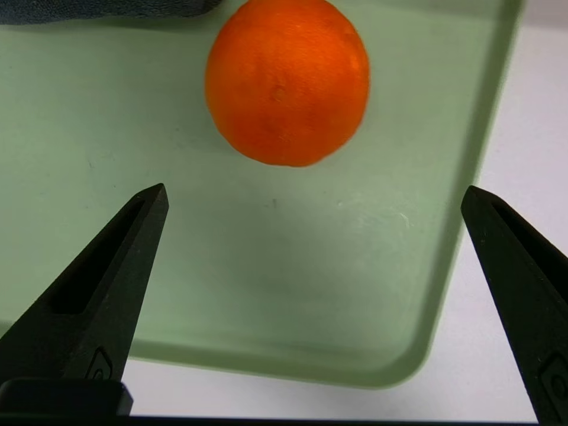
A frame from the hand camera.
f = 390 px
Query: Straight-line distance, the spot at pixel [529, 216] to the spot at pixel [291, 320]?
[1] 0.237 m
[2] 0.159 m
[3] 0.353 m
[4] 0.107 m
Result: 2
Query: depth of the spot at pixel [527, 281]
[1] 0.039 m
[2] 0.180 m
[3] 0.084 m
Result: 3
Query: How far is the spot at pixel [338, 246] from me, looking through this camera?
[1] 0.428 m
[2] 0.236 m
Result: 2
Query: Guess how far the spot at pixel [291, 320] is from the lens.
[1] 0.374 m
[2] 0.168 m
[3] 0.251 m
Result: 3
